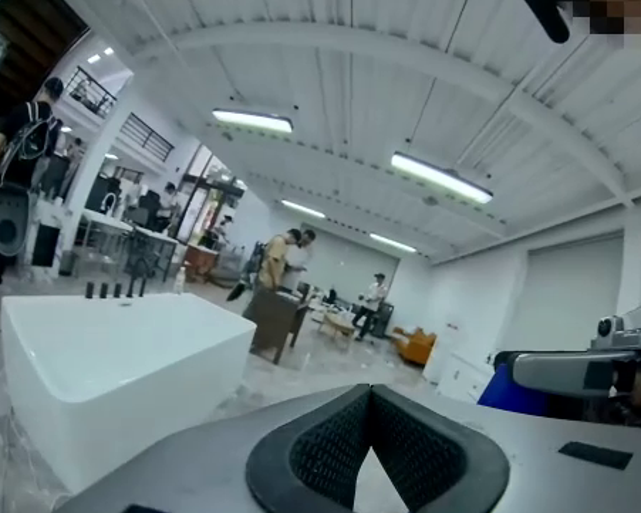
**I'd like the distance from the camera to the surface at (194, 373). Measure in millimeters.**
966

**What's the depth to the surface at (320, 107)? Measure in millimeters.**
2328

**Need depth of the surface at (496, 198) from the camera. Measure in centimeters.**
224.1

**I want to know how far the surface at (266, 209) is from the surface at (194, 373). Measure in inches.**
180.9

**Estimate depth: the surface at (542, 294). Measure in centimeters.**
180.6

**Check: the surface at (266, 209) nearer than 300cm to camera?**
nope

